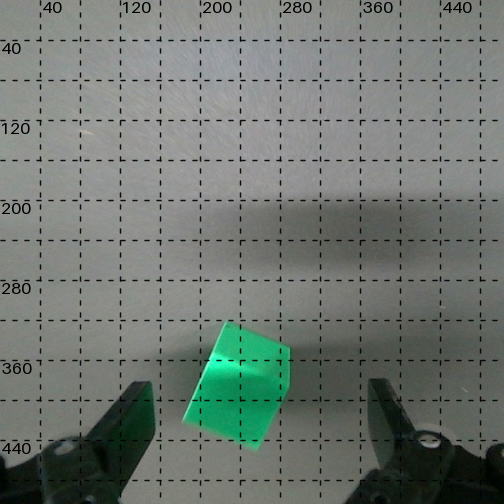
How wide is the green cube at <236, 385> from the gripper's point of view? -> 3.5 cm.
